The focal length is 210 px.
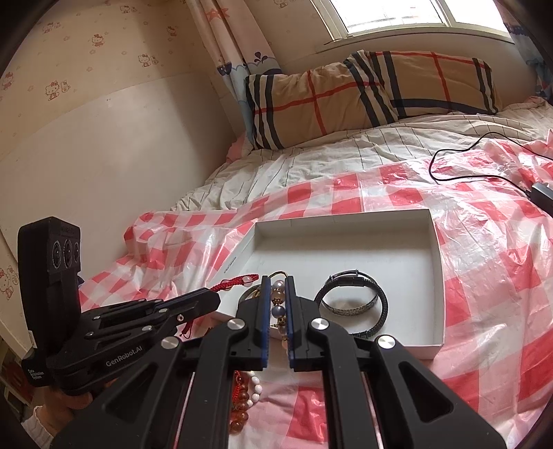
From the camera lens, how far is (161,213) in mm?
673

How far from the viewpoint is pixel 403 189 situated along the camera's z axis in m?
0.35

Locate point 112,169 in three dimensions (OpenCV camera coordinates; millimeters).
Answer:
(-649, -244, 620)

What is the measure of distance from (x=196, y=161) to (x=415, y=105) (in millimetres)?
1028

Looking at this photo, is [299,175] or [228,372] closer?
[228,372]

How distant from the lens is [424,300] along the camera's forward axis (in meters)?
0.17

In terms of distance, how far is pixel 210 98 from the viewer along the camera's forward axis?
1.04 m

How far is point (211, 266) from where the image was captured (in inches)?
14.34

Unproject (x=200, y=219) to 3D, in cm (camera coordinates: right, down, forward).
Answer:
(-23.8, -3.9, 62.2)

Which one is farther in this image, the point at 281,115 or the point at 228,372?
the point at 281,115

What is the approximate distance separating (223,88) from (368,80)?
0.83 meters

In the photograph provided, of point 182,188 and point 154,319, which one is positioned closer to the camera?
point 154,319

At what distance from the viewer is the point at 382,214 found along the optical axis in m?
0.26

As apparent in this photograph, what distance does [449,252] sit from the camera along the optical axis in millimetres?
192

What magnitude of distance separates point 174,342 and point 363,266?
0.770 feet

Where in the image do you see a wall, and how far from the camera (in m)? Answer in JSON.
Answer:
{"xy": [104, 155], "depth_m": 0.585}

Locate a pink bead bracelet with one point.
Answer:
(278, 294)

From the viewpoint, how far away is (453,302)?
0.490 ft

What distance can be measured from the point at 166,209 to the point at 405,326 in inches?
36.63
